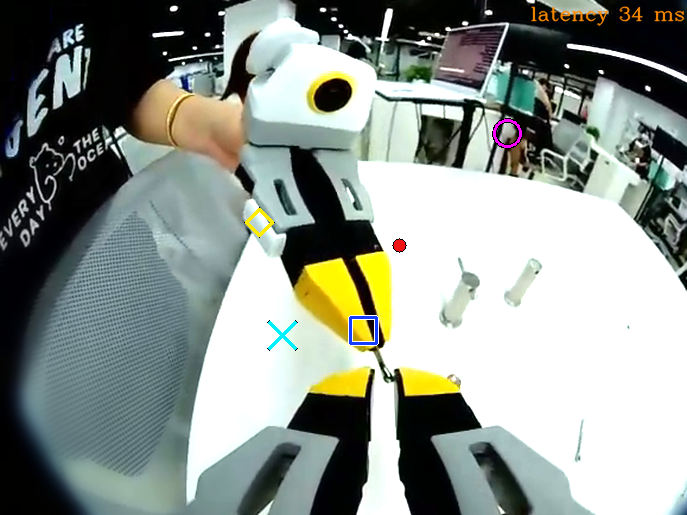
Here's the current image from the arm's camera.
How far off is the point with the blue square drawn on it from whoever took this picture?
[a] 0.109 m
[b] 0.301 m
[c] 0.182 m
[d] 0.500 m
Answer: a
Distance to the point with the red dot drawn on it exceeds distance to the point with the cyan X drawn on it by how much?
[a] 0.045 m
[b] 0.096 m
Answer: b
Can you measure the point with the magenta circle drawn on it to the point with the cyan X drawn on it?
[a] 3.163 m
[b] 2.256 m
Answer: b
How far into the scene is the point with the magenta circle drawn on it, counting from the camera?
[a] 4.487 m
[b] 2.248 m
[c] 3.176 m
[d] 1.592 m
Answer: d
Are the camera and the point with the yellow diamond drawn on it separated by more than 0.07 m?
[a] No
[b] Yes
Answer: b
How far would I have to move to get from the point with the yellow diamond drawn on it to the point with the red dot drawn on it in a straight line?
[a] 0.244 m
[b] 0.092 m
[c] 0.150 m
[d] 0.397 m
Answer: a
